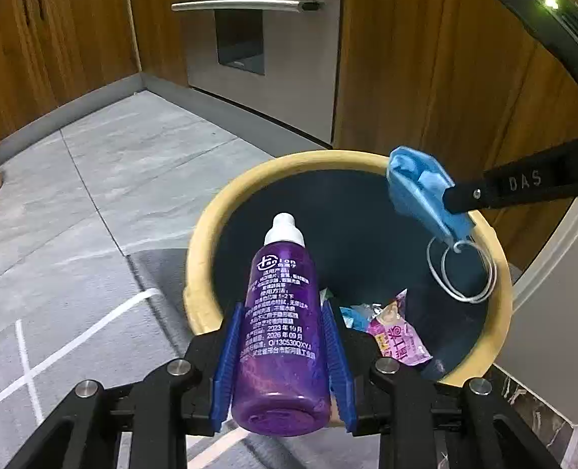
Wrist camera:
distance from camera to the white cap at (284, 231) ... 15.3 cm
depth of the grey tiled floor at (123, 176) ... 74.7 cm
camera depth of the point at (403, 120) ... 45.6 cm
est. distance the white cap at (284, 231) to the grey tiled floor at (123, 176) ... 75.9 cm
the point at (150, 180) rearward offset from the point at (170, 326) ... 51.8 cm
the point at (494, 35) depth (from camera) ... 27.0 cm
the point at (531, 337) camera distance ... 32.7 cm
